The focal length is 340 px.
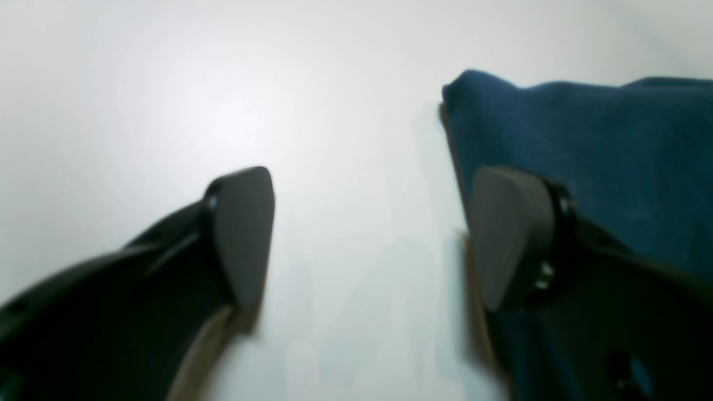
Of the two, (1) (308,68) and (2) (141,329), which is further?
(1) (308,68)

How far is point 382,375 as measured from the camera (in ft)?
0.371

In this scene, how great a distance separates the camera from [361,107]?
0.143 metres

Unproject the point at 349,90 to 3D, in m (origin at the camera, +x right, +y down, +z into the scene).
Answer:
(-0.003, -0.047, 0.145)

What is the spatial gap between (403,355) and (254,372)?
0.164 feet

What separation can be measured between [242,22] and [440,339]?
0.492ft

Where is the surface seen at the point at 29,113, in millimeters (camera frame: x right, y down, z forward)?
(-110, -29, 119)

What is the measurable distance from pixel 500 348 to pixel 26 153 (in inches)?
7.03

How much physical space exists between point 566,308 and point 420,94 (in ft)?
0.359

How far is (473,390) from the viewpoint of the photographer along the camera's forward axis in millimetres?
116

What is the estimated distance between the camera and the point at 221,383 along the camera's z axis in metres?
0.106

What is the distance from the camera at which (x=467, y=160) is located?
0.454 feet

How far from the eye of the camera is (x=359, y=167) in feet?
0.443

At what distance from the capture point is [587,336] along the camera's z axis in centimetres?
6.4

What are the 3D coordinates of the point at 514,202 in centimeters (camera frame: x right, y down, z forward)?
(3.6, 0.1, 7.3)

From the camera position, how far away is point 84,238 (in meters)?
0.111

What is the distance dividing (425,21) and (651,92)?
0.119 metres

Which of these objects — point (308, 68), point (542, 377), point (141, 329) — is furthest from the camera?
point (308, 68)

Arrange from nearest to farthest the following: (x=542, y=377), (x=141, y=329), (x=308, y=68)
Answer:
(x=141, y=329) → (x=542, y=377) → (x=308, y=68)

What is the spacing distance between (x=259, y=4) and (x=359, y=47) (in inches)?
1.82

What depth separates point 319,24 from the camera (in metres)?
0.152

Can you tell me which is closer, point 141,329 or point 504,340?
point 141,329

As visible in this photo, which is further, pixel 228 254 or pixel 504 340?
pixel 504 340
